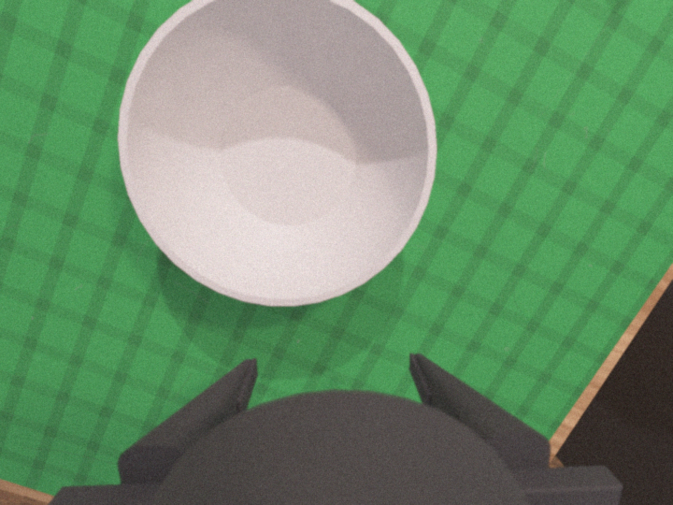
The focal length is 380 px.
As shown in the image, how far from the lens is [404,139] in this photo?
15.6 cm

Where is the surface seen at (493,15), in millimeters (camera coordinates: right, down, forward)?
(69, -105, 167)

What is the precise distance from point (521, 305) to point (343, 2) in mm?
165

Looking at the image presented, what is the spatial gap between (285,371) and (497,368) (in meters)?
0.12

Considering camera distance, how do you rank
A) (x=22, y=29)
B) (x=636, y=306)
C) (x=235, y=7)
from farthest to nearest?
1. (x=636, y=306)
2. (x=22, y=29)
3. (x=235, y=7)

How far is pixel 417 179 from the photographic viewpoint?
15.0 cm

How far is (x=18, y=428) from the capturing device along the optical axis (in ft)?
0.67

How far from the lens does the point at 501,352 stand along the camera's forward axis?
8.14 inches

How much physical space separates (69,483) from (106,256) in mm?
139

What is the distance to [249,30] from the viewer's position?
0.475 feet

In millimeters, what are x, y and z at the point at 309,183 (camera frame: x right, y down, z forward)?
(-13, -32, 177)

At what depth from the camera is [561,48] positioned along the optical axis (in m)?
0.17

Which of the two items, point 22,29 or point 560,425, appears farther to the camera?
point 560,425

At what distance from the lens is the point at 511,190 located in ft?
0.61

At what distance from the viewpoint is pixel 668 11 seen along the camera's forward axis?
16.9cm

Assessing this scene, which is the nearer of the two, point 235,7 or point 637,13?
point 235,7

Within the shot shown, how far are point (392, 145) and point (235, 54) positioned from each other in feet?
0.24
